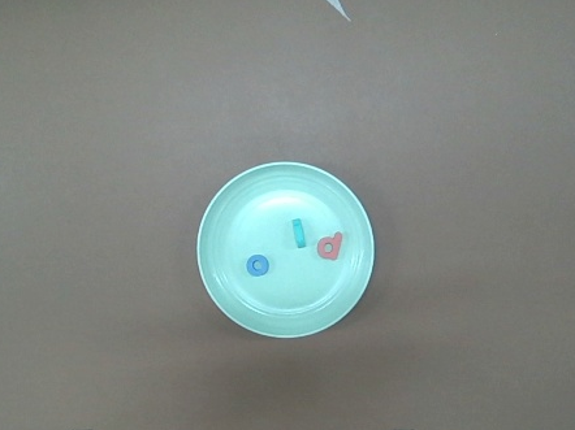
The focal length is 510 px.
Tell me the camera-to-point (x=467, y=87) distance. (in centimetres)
57.4

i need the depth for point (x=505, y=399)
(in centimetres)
58.5

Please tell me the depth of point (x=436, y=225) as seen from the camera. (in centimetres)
58.0

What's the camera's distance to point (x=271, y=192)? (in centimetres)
57.7

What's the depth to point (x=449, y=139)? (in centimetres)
57.7

